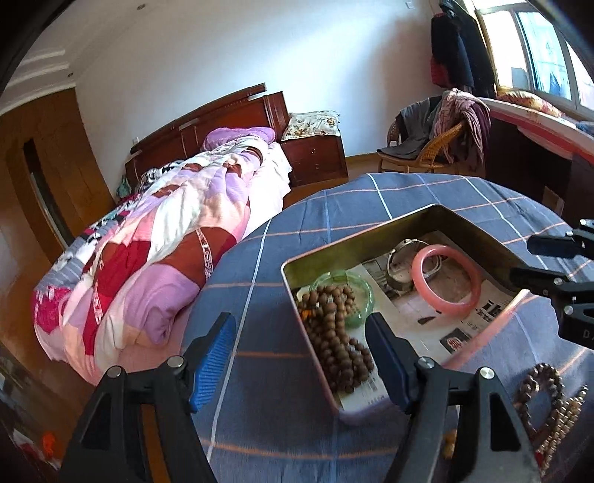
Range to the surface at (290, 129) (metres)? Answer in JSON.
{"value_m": 1.773}
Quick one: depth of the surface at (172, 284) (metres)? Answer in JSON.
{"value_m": 0.412}
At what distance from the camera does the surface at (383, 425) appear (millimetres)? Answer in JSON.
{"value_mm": 116}
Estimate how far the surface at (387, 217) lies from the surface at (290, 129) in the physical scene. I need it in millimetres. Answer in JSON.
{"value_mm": 1817}
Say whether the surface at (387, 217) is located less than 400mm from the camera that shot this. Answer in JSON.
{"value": true}
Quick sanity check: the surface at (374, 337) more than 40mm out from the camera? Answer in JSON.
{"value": true}
